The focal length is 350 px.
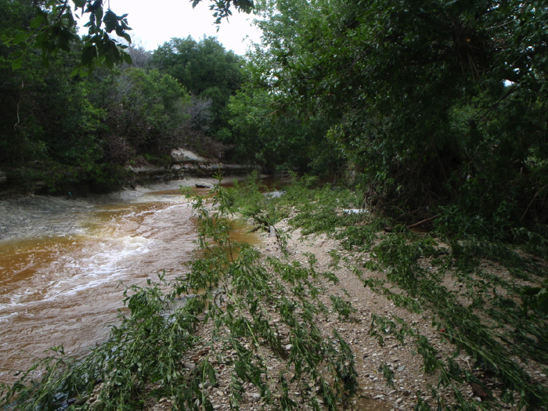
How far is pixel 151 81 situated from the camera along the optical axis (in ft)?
70.6

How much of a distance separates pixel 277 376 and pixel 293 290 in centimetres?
135

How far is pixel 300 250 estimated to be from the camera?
6918 millimetres

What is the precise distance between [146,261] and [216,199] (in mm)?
2794

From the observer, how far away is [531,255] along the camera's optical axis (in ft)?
16.6

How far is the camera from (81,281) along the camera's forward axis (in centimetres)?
580

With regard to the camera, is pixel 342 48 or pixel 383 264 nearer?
pixel 342 48

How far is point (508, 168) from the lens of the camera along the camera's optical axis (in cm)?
470

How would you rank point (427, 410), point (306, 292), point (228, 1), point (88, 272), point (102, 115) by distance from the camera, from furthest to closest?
1. point (102, 115)
2. point (88, 272)
3. point (306, 292)
4. point (228, 1)
5. point (427, 410)

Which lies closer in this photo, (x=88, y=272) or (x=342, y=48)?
(x=342, y=48)

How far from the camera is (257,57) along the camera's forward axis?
19750 millimetres

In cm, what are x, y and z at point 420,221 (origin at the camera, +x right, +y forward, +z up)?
(282, 670, -30)

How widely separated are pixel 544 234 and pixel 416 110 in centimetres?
297

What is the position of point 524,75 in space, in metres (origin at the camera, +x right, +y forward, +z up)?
(2.28, 3.19, 1.19)

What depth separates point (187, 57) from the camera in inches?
1351

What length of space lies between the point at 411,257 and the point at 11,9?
562 inches

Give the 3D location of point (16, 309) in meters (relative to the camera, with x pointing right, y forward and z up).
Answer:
(-3.50, 4.74, -1.41)

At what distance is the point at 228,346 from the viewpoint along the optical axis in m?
2.96

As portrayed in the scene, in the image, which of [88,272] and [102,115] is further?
[102,115]

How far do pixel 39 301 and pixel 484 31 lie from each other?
678 cm

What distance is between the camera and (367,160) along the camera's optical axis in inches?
243

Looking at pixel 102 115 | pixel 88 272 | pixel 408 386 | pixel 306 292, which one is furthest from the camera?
pixel 102 115

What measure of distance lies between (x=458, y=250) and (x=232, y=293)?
3.40 m
